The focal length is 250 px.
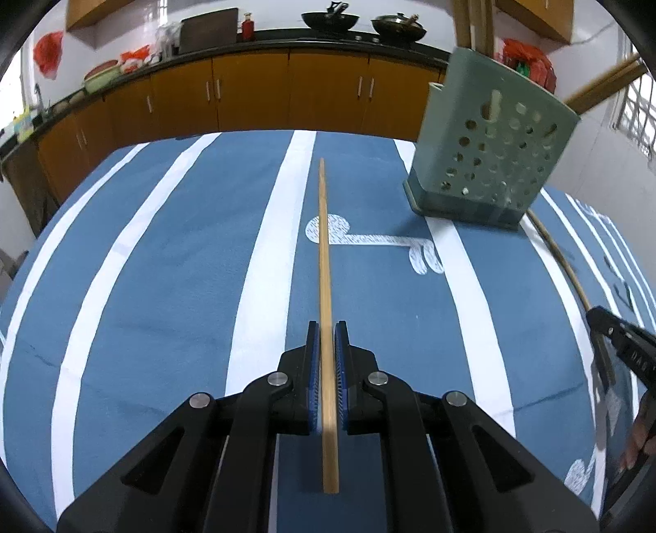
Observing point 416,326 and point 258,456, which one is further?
point 416,326

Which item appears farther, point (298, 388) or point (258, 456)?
point (298, 388)

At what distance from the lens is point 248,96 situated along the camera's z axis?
1.003 m

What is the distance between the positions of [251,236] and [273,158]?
0.383 feet

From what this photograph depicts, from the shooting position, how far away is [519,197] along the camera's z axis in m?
0.178

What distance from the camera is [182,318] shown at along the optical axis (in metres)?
0.127

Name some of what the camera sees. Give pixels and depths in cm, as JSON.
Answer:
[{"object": "green perforated utensil holder", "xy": [488, 156], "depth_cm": 15.3}, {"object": "wooden chopstick", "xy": [325, 246], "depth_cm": 15.8}]

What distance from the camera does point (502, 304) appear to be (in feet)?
0.490

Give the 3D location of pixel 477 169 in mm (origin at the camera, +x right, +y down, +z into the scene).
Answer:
(118, -76, 164)

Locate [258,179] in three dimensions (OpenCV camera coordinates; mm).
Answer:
(-63, -79, 218)

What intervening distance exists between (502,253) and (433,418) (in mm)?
180

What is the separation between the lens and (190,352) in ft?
0.377

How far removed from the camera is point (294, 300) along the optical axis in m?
0.142

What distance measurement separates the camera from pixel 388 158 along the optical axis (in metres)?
0.264

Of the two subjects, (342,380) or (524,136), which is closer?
(342,380)

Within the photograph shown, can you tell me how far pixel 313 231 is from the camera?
0.586 feet

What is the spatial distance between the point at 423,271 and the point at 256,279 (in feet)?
0.356

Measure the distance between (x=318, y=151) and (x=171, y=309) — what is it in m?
0.218
